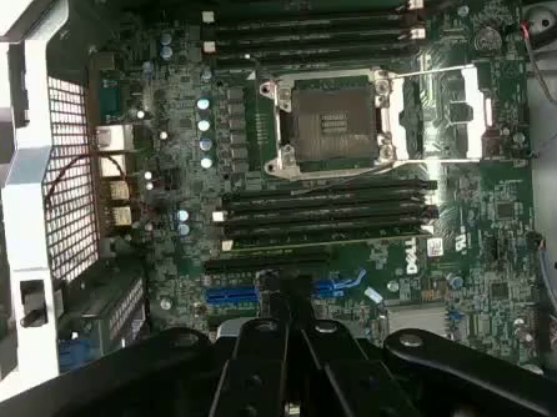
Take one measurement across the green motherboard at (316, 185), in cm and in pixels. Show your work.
Physical span ≈ 29.3 cm
Opposite edges: (120, 195), (529, 175)
Span in the image = √((529 - 120)² + (195 - 175)²) = 409 px
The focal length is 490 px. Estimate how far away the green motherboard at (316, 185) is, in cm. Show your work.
Distance = focal length · physical span / span in the image = 490 · 29.3 / 409 = 35.1 cm
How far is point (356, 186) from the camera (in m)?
0.351
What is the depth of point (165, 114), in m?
0.349
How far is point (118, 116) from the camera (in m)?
0.342
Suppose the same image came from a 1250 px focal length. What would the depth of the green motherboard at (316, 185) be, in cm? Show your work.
Distance = focal length · physical span / span in the image = 1250 · 29.3 / 409 = 89.5 cm
